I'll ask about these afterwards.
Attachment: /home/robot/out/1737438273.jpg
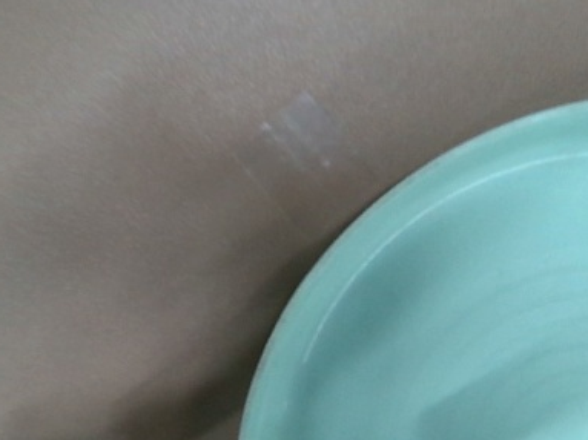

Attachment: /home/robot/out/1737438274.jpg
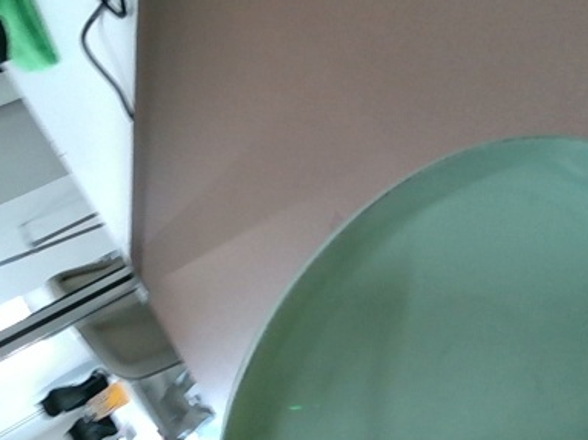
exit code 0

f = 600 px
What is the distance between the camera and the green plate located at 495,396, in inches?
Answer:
The green plate located at 495,396 sits about 7.4 inches away.
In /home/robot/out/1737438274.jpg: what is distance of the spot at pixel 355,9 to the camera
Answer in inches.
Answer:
The camera is 12.0 inches from the spot at pixel 355,9.
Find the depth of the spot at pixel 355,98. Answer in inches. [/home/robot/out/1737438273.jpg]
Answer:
I'd say 5.4 inches.
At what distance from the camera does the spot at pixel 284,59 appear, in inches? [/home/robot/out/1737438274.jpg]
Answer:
14.6 inches from the camera.
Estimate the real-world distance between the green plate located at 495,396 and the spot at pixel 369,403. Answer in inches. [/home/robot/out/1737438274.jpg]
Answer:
Looks like 1.8 inches.
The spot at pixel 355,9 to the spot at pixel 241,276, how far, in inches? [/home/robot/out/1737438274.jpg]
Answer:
About 13.9 inches.
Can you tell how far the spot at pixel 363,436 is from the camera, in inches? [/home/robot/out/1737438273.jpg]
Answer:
I'd estimate 5.9 inches.
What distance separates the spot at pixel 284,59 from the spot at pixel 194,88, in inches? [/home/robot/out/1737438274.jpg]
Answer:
5.6 inches or so.
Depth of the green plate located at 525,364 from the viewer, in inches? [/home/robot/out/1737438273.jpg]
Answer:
Somewhere near 6.0 inches.
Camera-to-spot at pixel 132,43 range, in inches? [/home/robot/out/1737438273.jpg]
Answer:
Around 5.2 inches.
